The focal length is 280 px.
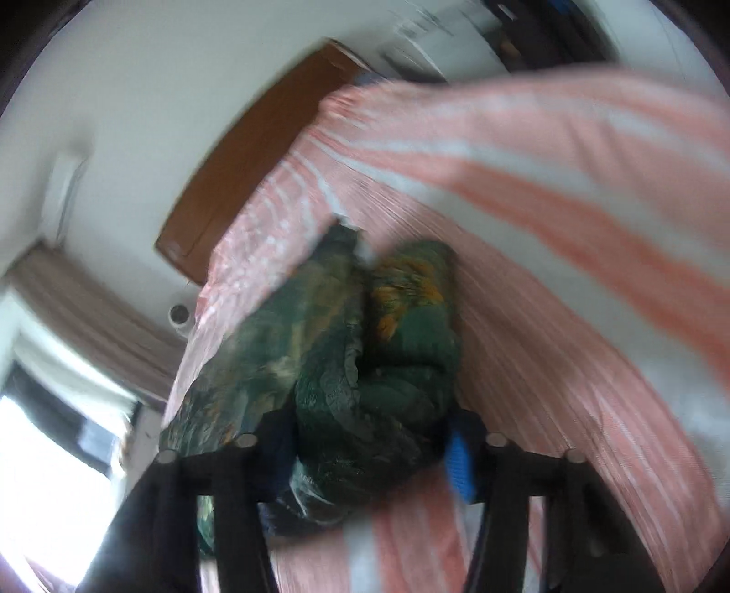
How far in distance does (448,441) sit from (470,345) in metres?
0.070

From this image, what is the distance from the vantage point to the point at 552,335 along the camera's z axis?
11.7 cm

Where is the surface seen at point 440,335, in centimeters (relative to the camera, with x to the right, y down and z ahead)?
(3.5, 1.1, 12.8)

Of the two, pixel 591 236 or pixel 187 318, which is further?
pixel 187 318

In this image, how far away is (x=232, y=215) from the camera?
1553 mm

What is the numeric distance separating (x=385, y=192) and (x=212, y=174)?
63.03 inches

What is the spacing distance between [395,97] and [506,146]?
42.83 inches

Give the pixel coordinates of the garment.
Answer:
(365, 365)

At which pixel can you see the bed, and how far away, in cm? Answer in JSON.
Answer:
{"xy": [548, 319], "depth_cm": 12.3}

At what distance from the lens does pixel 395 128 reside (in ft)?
1.896

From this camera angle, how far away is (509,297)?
149 mm

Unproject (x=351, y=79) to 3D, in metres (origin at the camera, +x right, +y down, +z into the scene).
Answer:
(-0.087, -1.365, 1.211)

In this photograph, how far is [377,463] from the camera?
9.7cm

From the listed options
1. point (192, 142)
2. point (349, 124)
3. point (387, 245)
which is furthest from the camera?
point (192, 142)

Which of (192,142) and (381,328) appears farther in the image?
(192,142)

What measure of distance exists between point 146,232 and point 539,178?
94.50 inches

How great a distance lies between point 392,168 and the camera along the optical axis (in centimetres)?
41.8

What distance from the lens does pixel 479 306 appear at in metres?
0.163

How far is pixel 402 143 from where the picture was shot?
18.20 inches
